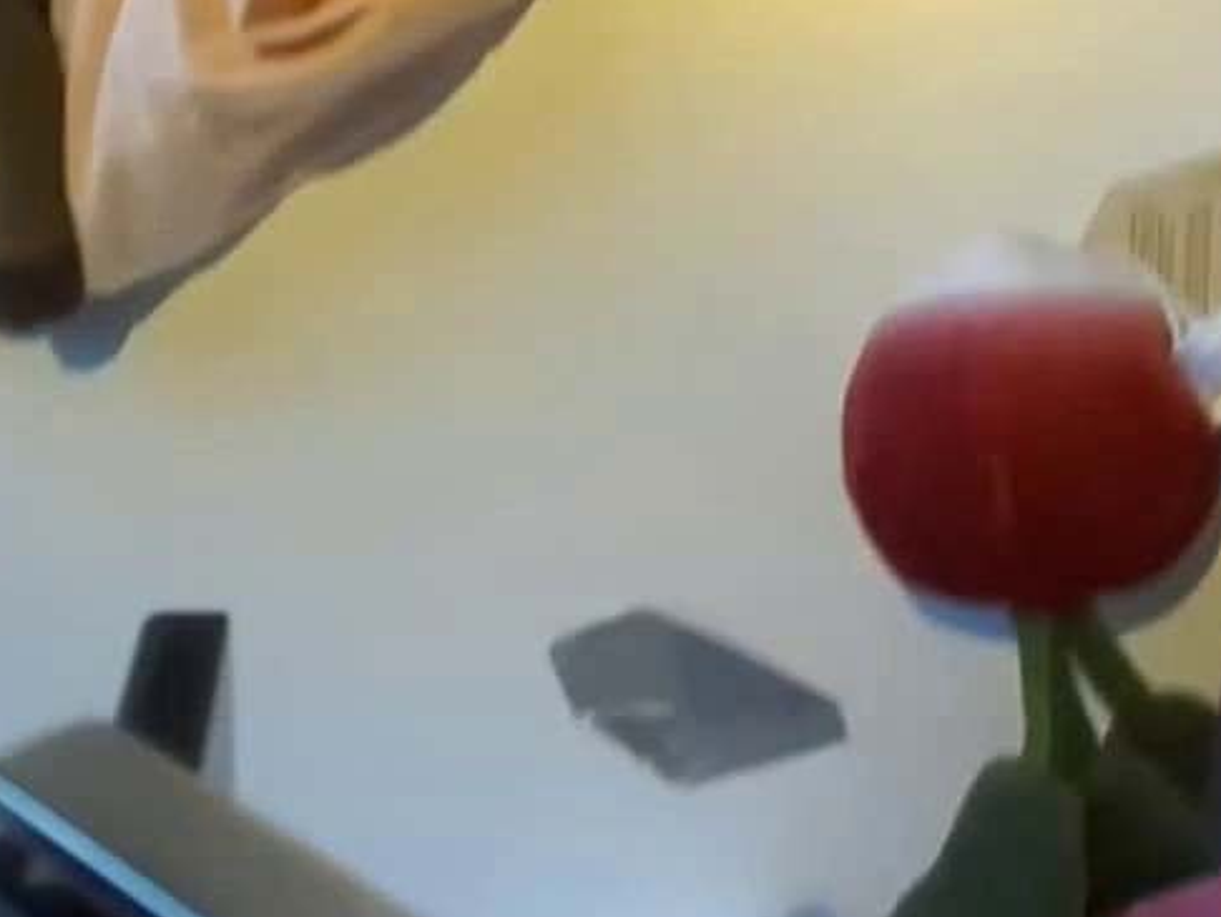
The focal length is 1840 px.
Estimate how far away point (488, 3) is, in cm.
45.3
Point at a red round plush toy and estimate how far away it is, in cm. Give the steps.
Position in the image: (1028, 430)
Opposite edges: (844, 464), (1220, 435)
Apparent size = sqrt((1220 - 844)^2 + (464 - 435)^2) = 377 px
Real size: about 7.8 cm
Depth = focal length * real size / apparent size = 1840 * 7.8 / 377 = 38.1 cm
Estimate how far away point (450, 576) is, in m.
0.50
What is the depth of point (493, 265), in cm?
48.1
